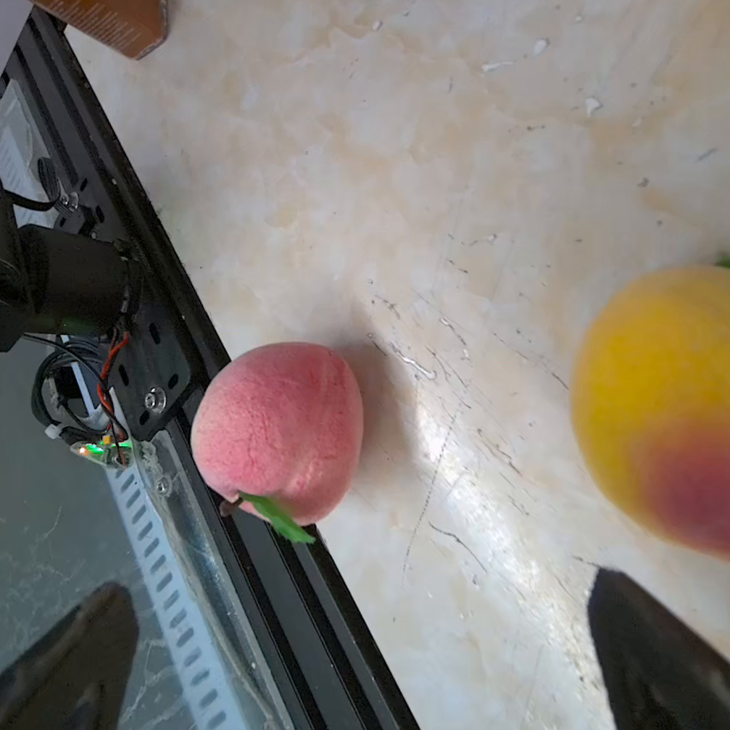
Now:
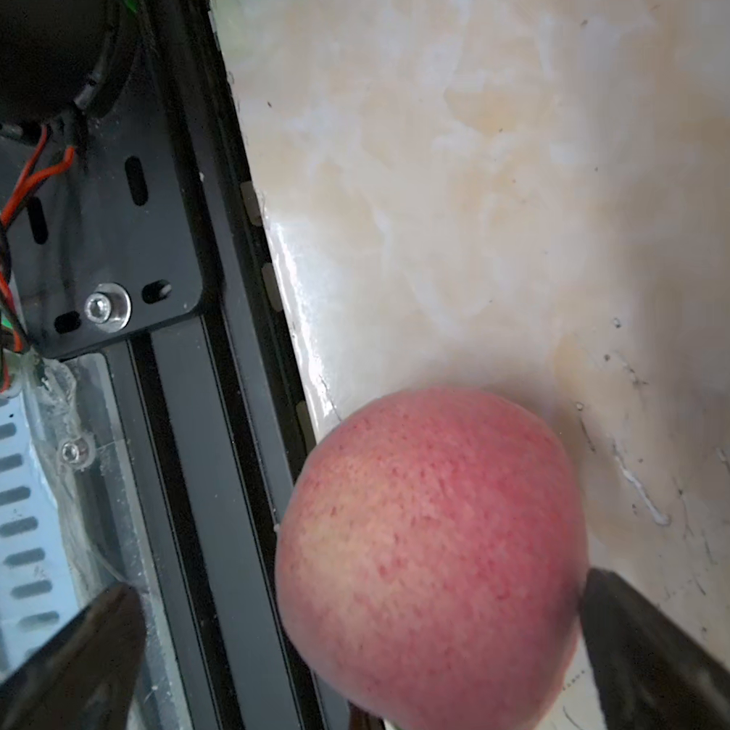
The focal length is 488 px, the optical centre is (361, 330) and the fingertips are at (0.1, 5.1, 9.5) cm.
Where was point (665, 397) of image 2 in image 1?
[406, 306]
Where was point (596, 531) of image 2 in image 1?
[403, 400]
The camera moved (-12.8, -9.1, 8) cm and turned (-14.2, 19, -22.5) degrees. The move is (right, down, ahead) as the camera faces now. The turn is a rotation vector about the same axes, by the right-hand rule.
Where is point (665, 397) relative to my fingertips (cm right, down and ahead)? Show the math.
Same point in image 1: (406, 306)
Lens distortion: small
Without the rotation = (406, 306) rotated by (14.2, -19, 22.5) degrees = (275, 169)
Disparity in x = 275 - 665 = -390 px
Pixels from centre = 275 - 361 = -86 px
Depth = (focal length * move right - pixels from centre * move ahead) / disparity = (488 * (-12.8) - (-86) * 8) / (-390) = (-6246.4 - (-688)) / (-390) = -5558.4 / (-390) = 14.3 cm
Right of the camera = (x - centre x) * depth / focal length = (665 - 361) * 14.3 / 488 = 8.9 cm
Down from the camera = (y - centre y) * depth / focal length = (397 - 330) * 14.3 / 488 = 2.0 cm
Offset = (right, down, depth) - fingertips = (8.9, 2.0, 14.3) - (0.1, 5.1, 9.5) = (8.8, -3.1, 4.8) cm
Would the fingertips close on that exact spot? no
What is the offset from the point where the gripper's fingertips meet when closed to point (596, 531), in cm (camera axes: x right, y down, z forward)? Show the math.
Same point in image 1: (403, 400)
Lens distortion: small
Without the rotation = (403, 400) rotated by (14.2, -19, 22.5) degrees = (235, 259)
Disparity in x = 235 - 596 = -361 px
Pixels from centre = 235 - 361 = -126 px
Depth = (focal length * move right - pixels from centre * move ahead) / disparity = (488 * (-12.8) - (-126) * 8) / (-361) = (-6246.4 - (-1008)) / (-361) = -5238.4 / (-361) = 14.5 cm
Right of the camera ≈ 7.0 cm
Down from the camera ≈ 5.6 cm
Offset = (right, down, depth) - fingertips = (7.0, 5.6, 14.5) - (0.1, 5.1, 9.5) = (6.9, 0.5, 5.0) cm
Would the fingertips close on that exact spot? no
